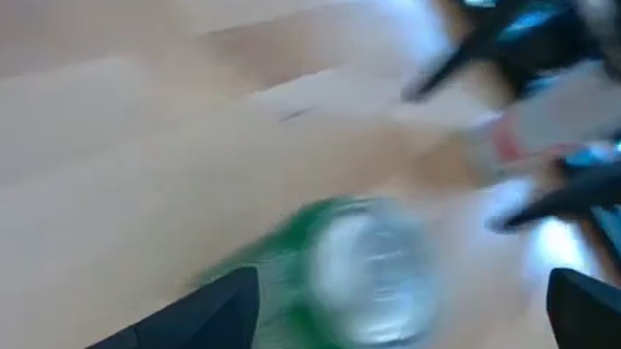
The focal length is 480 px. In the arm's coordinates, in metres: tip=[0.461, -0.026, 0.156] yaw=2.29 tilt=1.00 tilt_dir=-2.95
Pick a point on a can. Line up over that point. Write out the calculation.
Can: pixel (346, 287)
Spot straight below the gripper: (275, 329)
Gap right in the picture ≈ 0.015 m
Gap up in the picture ≈ 0.012 m
Picture right, in the arm's axes = (cos(yaw), sin(yaw)) = (cos(2.29), sin(2.29)) = (-0.659, 0.752)
Picture up, in the arm's axes = (-sin(yaw), cos(yaw)) = (-0.752, -0.659)
Move = gap right × picture right + gap up × picture up = 0.015 × (-0.659, 0.752) + 0.012 × (-0.752, -0.659) = (-0.019, 0.003) m
Goal = tip + move = (0.461, -0.026) + (-0.019, 0.003) = (0.442, -0.023) m
Distance to move = √((-0.019)² + 0.003²) = 0.019 m
Lined up to begin with (within 0.02 m)? 0.019 < 0.02, so yes
